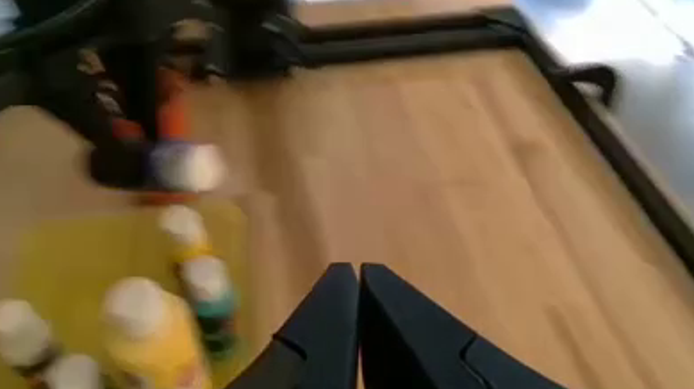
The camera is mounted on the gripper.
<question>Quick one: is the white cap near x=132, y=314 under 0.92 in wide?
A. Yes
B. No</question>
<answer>B. No</answer>
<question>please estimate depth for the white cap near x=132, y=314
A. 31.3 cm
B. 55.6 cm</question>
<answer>A. 31.3 cm</answer>
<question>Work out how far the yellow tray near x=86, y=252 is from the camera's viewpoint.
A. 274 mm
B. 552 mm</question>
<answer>B. 552 mm</answer>
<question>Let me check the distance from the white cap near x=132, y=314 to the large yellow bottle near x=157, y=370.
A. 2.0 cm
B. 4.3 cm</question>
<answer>B. 4.3 cm</answer>
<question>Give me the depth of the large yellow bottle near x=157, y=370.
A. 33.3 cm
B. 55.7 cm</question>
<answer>A. 33.3 cm</answer>
